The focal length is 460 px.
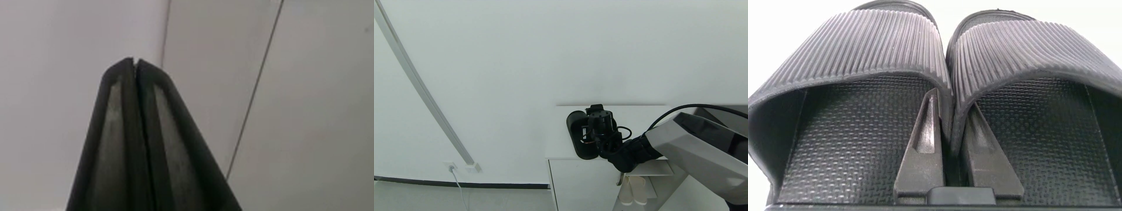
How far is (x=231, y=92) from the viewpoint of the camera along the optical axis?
461 mm

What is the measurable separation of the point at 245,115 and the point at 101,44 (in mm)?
326

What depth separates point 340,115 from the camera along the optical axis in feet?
1.527

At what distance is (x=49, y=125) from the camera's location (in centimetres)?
77.3

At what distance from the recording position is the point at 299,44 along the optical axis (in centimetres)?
38.5

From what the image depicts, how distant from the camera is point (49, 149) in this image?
32.09 inches

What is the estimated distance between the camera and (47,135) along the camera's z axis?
788mm

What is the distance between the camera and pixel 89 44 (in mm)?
681

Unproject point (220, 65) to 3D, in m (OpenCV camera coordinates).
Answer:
(0.031, -0.041, 0.486)

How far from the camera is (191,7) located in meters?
0.560

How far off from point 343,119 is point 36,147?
0.536 meters

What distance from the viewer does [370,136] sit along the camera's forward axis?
509mm

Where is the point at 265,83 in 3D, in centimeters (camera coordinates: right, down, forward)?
(6.3, -1.8, 40.6)

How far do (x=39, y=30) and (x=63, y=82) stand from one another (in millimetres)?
107

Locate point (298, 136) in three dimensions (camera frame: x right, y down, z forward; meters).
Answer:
(0.102, 0.029, 0.470)

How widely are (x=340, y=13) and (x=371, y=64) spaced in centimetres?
7.2

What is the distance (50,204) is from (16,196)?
0.076m

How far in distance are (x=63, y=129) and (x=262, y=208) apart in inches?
15.31
